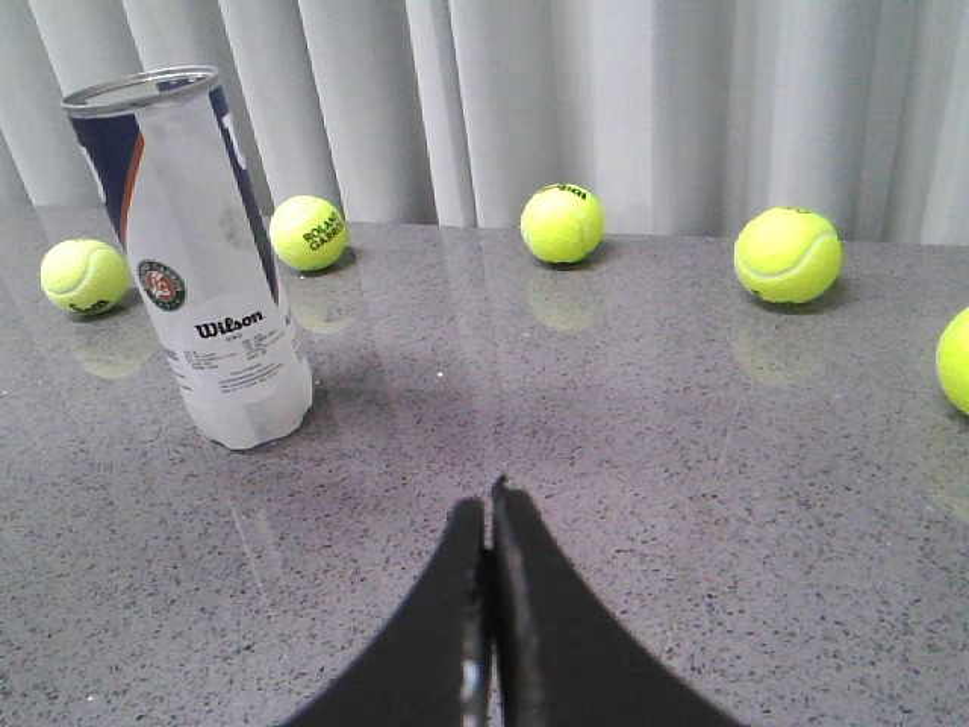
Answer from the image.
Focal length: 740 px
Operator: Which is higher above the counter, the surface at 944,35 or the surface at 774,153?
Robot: surface at 944,35
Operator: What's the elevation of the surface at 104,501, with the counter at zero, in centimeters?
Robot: 0.0
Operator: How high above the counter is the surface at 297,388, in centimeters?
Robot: 3.2
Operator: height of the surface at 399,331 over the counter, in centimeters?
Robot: 0.0
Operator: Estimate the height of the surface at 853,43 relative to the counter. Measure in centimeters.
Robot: 15.4
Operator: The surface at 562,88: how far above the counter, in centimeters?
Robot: 12.9
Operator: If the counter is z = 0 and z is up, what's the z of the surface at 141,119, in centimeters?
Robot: 19.8
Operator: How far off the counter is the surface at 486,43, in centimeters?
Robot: 17.3
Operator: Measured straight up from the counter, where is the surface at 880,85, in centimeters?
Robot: 12.1
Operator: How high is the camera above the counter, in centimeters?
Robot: 25.1
